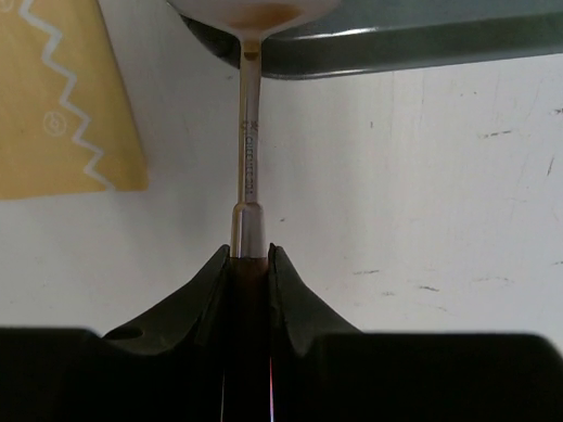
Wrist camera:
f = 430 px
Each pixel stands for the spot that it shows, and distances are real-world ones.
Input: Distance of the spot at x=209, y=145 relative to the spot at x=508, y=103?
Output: 139 mm
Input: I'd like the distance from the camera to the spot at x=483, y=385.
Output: 32 mm
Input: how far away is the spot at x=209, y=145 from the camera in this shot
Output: 200 mm
